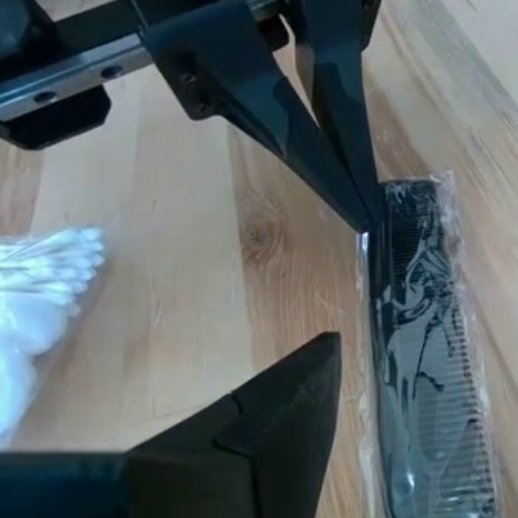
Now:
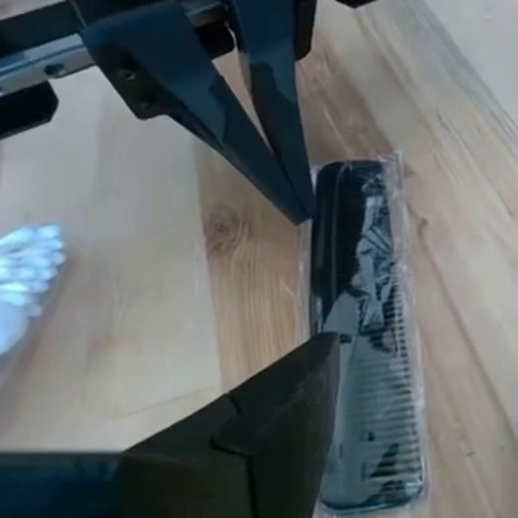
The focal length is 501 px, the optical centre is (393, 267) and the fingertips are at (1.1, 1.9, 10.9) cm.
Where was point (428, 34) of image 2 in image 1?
[460, 55]
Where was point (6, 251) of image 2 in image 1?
[50, 251]
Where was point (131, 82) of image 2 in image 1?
[191, 84]
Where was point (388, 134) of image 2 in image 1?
[422, 153]
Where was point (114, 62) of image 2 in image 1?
[175, 64]
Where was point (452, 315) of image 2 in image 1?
[490, 335]
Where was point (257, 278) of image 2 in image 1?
[292, 288]
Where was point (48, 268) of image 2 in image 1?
[88, 269]
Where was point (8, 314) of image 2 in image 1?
[51, 313]
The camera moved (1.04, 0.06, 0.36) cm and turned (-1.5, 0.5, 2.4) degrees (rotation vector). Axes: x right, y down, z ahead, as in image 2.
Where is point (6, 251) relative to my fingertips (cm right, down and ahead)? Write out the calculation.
Match in image 1: (50, 251)
Lens distortion: small
Without the rotation = (50, 251) rotated by (1.5, -0.5, -2.4) degrees = (43, 252)
Disparity in x = 43 - 6 = 37 px
Pixels from centre = 43 - 393 = -350 px
Depth = (focal length * move right - pixels from centre * move ahead) / disparity = (501 * 1.04 - (-350) * 0.36) / 37 = (521.04 - (-126)) / 37 = 647.04 / 37 = 17.5 cm
Right of the camera ~ -13.7 cm
Down from the camera ~ -0.6 cm
Offset = (right, down, depth) - fingertips = (-13.7, -0.6, 17.5) - (1.1, 1.9, 10.9) = (-14.8, -2.5, 6.6) cm
Between the fingers? no
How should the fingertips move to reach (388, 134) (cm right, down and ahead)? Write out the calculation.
Match in image 1: (422, 153)
Lens distortion: small
Without the rotation = (422, 153) rotated by (1.5, -0.5, -2.4) degrees = (413, 138)
Disparity in x = 413 - 388 = 25 px
Pixels from centre = 413 - 393 = 20 px
Depth = (focal length * move right - pixels from centre * move ahead) / disparity = (501 * 1.04 - 20 * 0.36) / 25 = (521.04 - 7.2) / 25 = 513.84 / 25 = 20.6 cm
Right of the camera = (x - centre x) * depth / focal length = (388 - 393) * 20.6 / 501 = -0.2 cm
Down from the camera = (y - centre y) * depth / focal length = (134 - 267) * 20.6 / 501 = -5.5 cm
Offset = (right, down, depth) - fingertips = (-0.2, -5.5, 20.6) - (1.1, 1.9, 10.9) = (-1.3, -7.4, 9.7) cm
Between the fingers? no
